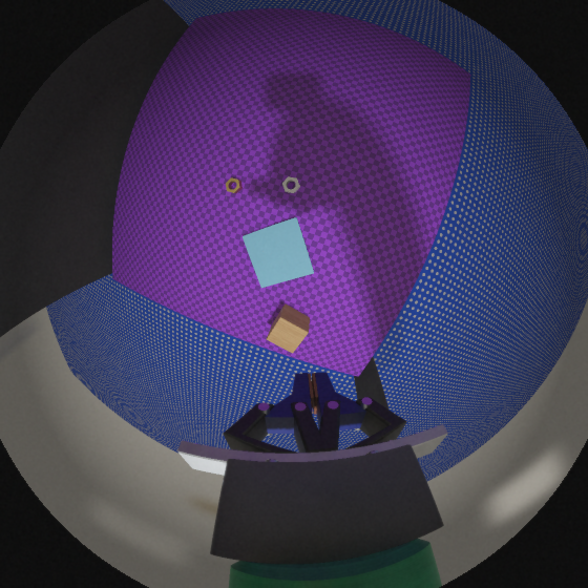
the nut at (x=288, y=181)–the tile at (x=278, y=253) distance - 13 cm
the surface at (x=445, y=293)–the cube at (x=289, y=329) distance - 117 cm
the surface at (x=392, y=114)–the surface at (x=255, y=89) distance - 26 cm
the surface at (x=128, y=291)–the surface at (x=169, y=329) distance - 50 cm
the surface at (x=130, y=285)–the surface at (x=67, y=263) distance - 21 cm
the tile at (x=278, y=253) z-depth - 36 cm
